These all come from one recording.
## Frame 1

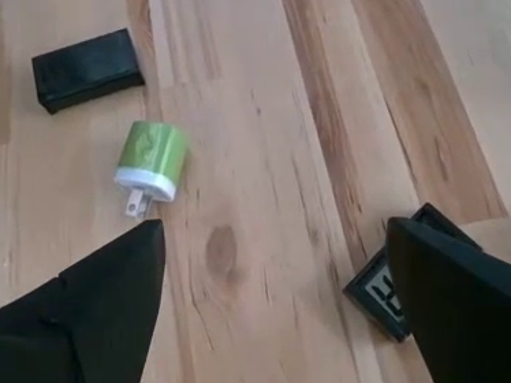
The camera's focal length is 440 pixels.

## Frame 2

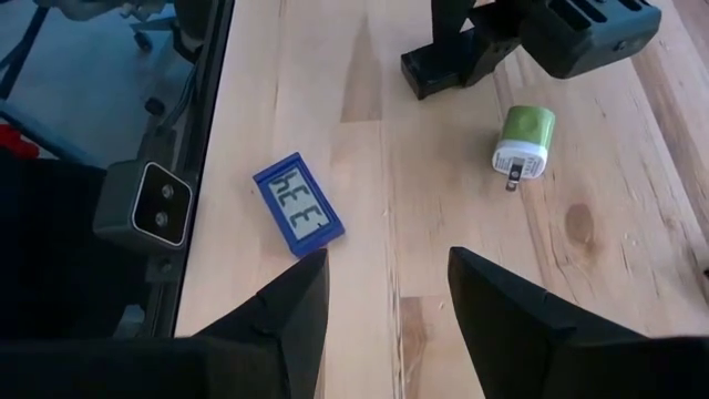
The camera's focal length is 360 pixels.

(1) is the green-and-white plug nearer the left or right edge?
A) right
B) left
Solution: A
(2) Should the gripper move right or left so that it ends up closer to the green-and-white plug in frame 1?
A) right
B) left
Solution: B
